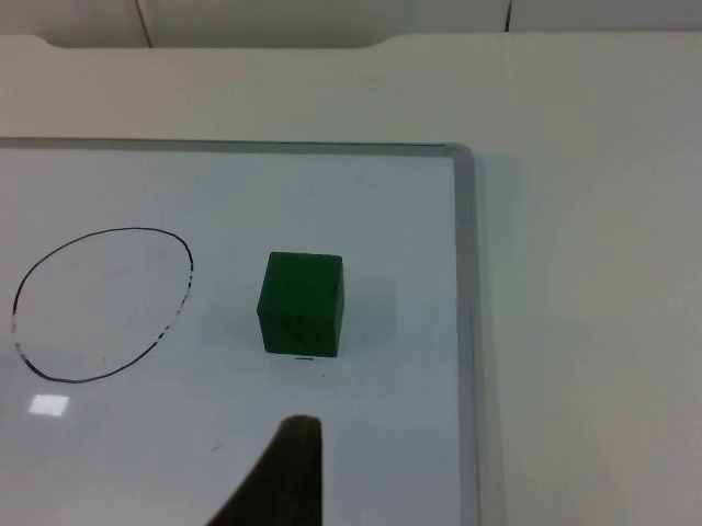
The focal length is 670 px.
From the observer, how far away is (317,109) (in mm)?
634

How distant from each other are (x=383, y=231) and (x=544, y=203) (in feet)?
0.434

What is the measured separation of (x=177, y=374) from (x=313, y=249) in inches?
5.49

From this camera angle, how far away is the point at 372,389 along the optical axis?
428mm

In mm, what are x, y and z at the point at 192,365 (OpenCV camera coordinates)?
(-105, 56, 447)

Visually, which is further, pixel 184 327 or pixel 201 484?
pixel 184 327

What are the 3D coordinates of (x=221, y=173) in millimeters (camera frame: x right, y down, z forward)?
(-110, -93, 574)

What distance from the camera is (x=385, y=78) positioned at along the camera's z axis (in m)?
0.661

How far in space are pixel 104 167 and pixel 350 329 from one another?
282 millimetres

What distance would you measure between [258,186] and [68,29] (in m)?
0.367

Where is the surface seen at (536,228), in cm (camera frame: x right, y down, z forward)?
(14.4, -4.1, 51.7)

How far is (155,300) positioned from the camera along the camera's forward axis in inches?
19.12

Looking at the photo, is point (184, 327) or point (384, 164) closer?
point (184, 327)

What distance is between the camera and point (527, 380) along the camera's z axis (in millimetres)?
430

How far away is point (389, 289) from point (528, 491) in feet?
0.547

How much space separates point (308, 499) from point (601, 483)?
33.6 cm

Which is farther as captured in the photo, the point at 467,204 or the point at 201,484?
the point at 467,204

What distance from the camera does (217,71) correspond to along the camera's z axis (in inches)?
26.89

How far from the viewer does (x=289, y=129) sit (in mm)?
615

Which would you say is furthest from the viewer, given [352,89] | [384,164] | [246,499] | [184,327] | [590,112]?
[352,89]

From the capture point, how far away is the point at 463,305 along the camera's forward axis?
46.9 centimetres

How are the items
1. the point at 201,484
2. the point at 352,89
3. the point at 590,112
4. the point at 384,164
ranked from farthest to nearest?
the point at 352,89 > the point at 590,112 > the point at 384,164 > the point at 201,484

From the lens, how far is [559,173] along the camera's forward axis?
21.90 inches
